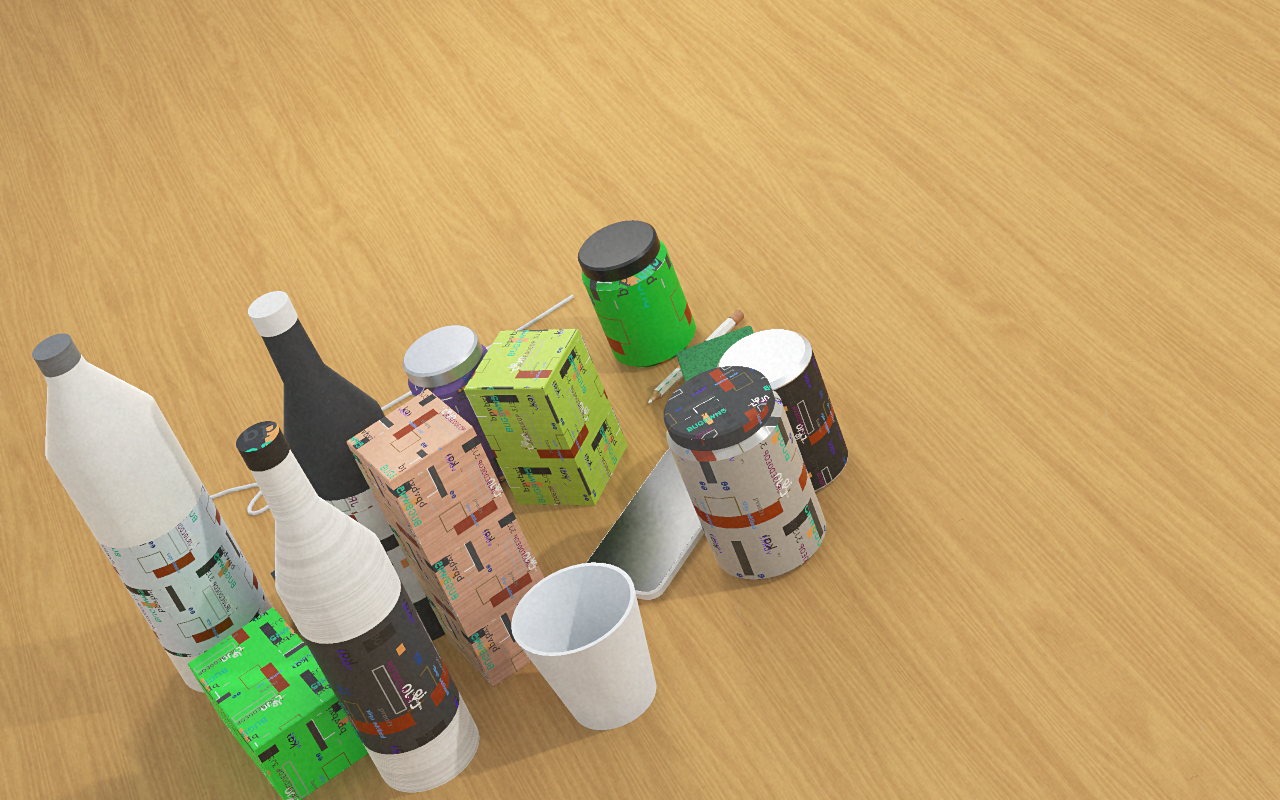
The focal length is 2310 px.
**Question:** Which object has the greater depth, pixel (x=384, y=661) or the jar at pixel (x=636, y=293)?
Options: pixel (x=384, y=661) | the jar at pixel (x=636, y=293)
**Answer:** the jar at pixel (x=636, y=293)

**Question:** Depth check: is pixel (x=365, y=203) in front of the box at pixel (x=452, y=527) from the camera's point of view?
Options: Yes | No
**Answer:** No

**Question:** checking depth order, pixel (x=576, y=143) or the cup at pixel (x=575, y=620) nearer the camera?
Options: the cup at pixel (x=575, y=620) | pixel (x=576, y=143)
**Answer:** the cup at pixel (x=575, y=620)

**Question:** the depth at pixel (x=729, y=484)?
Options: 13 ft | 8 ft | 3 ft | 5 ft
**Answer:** 5 ft

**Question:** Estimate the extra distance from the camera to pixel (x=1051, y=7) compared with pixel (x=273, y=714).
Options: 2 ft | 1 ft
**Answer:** 2 ft

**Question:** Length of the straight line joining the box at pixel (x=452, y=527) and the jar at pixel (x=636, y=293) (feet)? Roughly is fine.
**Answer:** 1 ft.

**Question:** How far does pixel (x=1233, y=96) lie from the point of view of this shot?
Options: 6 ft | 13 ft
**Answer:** 6 ft

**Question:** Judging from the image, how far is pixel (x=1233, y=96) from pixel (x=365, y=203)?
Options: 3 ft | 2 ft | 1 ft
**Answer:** 3 ft

